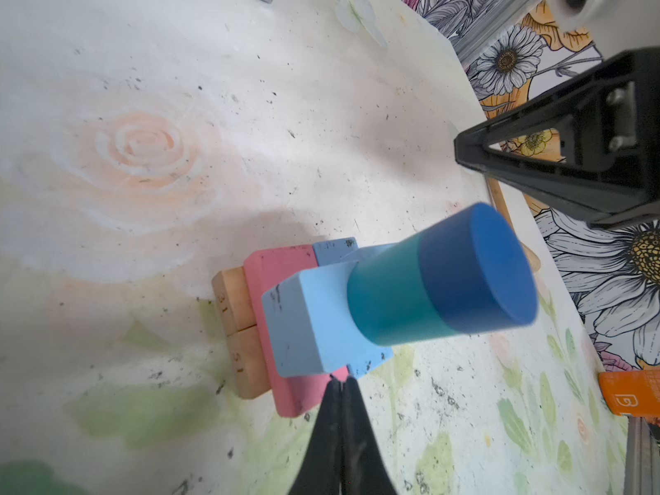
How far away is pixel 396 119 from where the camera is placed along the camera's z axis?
29.1cm

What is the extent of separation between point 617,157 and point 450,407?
0.546 ft

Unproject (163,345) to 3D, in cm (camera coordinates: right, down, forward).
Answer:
(-6.4, 3.5, 11.2)

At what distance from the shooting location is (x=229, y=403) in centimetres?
11.8

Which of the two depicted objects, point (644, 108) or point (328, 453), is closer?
point (328, 453)

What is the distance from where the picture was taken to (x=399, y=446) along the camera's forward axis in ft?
0.52

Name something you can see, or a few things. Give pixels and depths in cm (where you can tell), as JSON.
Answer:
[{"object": "dark blue cylinder", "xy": [478, 270], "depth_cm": 5.9}, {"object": "pink slab", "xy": [276, 279]}, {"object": "teal cylinder", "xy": [385, 295], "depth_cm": 8.0}]

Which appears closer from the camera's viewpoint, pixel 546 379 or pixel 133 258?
pixel 133 258

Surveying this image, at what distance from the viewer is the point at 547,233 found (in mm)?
544

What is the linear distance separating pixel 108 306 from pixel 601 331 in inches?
28.36

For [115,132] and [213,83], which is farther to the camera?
[213,83]

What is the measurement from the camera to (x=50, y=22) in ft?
0.41

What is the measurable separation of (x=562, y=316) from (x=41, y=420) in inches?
20.88

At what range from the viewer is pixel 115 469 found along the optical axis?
9.4cm

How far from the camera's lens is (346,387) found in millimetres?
88

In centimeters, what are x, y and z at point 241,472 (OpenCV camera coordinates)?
(-3.4, 8.2, 11.3)

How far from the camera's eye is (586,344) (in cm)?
41.9

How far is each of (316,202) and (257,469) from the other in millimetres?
131
